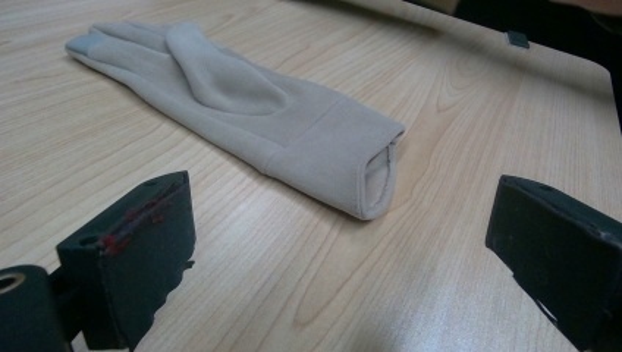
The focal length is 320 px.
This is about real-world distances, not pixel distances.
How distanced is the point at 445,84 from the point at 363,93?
0.267ft

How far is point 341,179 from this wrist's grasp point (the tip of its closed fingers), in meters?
0.045

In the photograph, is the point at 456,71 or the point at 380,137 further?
the point at 456,71

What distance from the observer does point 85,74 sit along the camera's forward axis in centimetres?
21.4

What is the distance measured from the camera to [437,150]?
0.204m

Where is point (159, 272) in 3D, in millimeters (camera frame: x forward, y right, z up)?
(73, -35, -22)

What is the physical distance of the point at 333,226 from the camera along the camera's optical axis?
152 millimetres

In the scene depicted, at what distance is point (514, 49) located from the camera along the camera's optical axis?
0.353 metres

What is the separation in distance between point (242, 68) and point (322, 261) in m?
0.135

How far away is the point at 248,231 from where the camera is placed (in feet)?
0.472

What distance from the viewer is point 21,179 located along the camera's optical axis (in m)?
0.147

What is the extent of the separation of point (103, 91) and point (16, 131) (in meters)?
0.051

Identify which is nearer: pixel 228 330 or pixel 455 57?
pixel 228 330

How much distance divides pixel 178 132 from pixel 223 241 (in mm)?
81

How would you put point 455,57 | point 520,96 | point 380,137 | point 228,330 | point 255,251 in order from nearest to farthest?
point 228,330 < point 255,251 < point 380,137 < point 520,96 < point 455,57

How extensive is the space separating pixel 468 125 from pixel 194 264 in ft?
0.667

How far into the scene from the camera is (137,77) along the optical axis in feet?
0.680

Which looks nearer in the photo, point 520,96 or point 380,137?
point 380,137

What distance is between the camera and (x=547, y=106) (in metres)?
0.267

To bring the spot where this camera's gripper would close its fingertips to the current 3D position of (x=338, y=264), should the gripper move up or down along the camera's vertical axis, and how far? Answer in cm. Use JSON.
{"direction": "down", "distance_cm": 3.1}

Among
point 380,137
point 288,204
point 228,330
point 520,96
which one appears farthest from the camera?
point 520,96

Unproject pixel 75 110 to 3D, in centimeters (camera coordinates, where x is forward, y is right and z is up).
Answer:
(18.6, -13.9, 3.9)

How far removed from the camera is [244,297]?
0.401ft

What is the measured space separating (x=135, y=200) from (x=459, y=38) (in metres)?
0.385

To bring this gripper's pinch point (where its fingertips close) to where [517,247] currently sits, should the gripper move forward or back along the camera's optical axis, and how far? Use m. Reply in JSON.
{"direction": "back", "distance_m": 0.033}

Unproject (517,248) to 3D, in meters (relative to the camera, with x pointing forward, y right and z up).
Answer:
(0.080, 0.052, -0.018)

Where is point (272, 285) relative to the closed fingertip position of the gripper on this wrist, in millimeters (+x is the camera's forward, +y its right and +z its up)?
(14, -25, -36)
